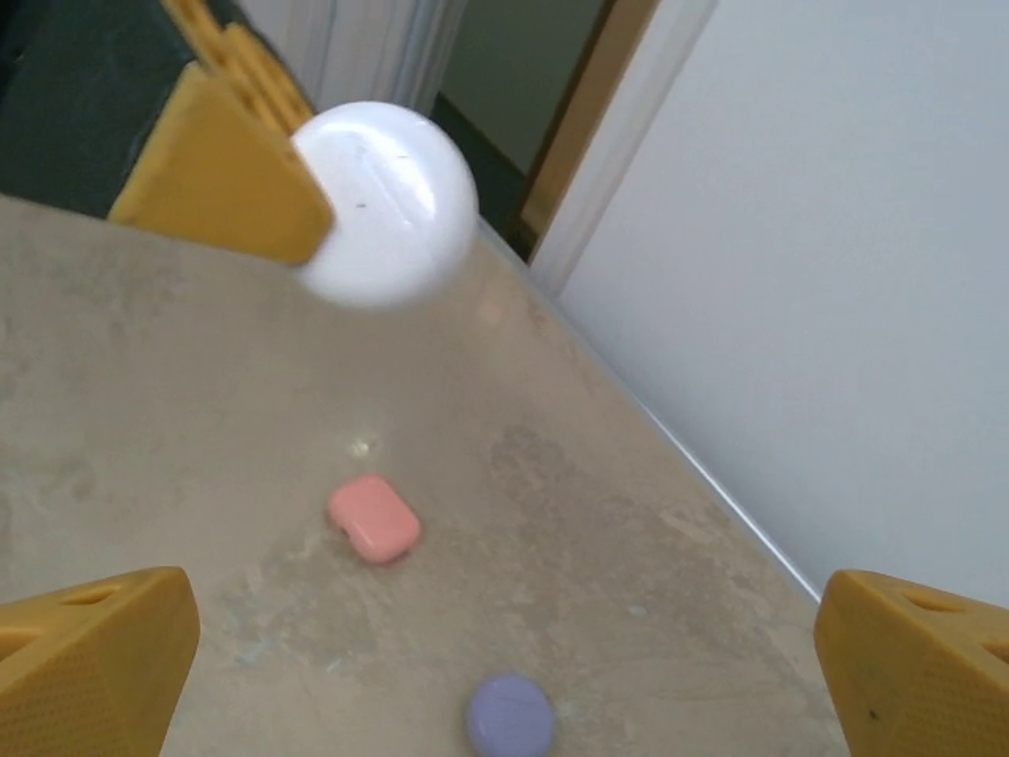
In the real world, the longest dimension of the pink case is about 6 cm.
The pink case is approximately 4 cm in width.
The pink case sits 40 cm from the camera.
